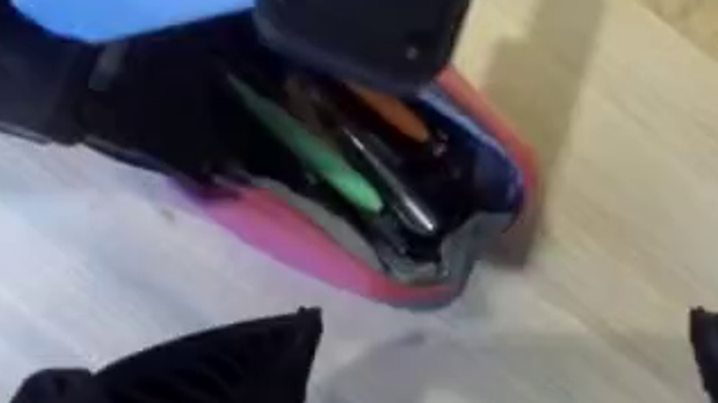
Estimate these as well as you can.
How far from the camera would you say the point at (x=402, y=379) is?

The depth is 37.2 cm.

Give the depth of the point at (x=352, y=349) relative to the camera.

Approximately 37.6 cm.

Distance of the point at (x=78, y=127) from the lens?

About 22.3 cm from the camera.

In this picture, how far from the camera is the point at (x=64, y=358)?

Approximately 38.6 cm.

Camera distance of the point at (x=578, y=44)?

38.3 cm, roughly.

